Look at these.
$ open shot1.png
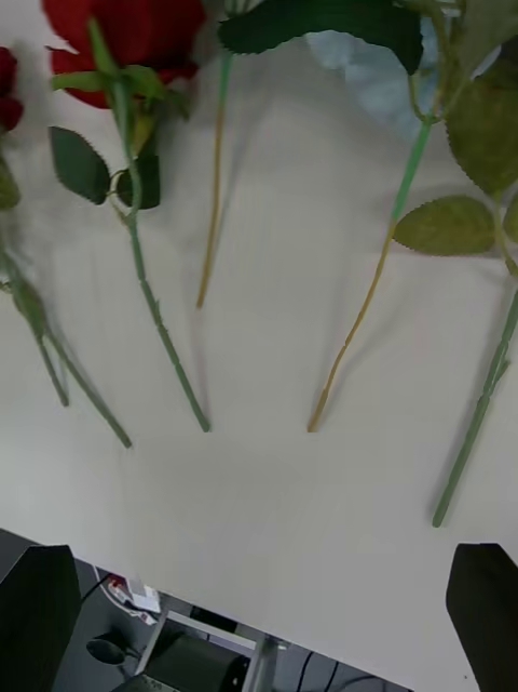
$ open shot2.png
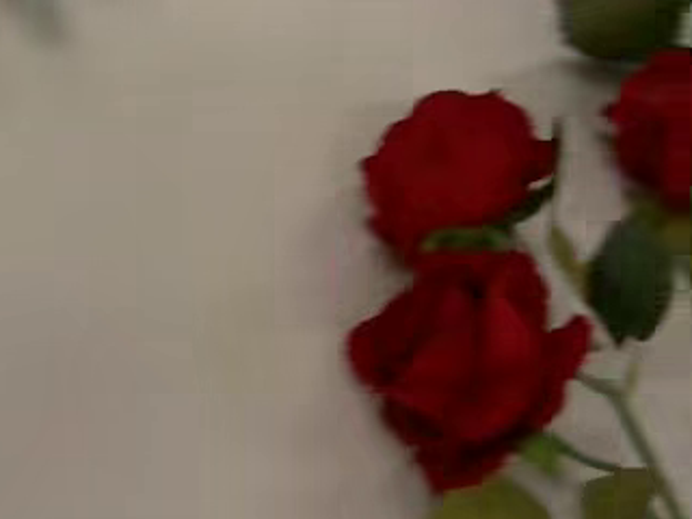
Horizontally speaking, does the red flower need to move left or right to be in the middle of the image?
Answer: Left.
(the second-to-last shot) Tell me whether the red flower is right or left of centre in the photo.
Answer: Left.
